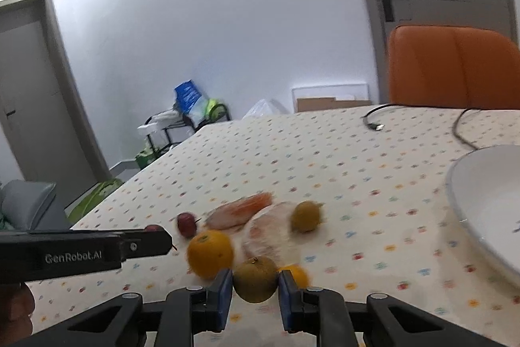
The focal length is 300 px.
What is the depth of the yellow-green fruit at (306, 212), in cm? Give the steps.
Physical span ≈ 2.6 cm
Opposite edges: (306, 201), (306, 232)
Span in pixels = 232 - 201 = 31 px
Distance = focal length · physical span / span in pixels = 300 · 2.6 / 31 = 25.2 cm
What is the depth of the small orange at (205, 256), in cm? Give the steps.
Physical span ≈ 3.7 cm
Opposite edges: (190, 266), (230, 240)
Span in pixels = √((230 - 190)² + (266 - 240)²) = 48 px
Distance = focal length · physical span / span in pixels = 300 · 3.7 / 48 = 23.1 cm
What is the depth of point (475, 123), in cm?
36.6
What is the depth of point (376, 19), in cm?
127.9
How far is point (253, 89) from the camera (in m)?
1.817
